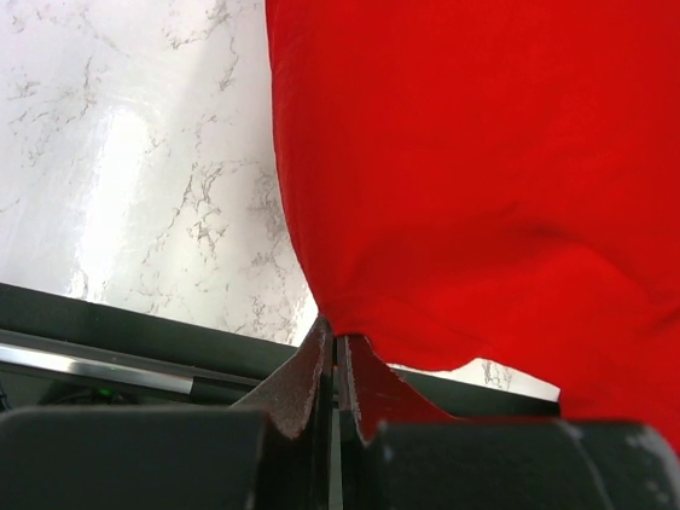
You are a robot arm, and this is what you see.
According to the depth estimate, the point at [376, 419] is 3 inches from the camera.
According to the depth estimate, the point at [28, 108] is 10 inches from the camera.
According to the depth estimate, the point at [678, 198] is 14 inches from the camera.
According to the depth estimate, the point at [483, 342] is 13 inches from the camera.
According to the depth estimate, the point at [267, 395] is 3 inches from the camera.
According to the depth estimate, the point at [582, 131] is 13 inches from the camera.
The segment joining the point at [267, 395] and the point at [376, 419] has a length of 1 inch.
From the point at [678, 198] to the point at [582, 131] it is 4 inches.
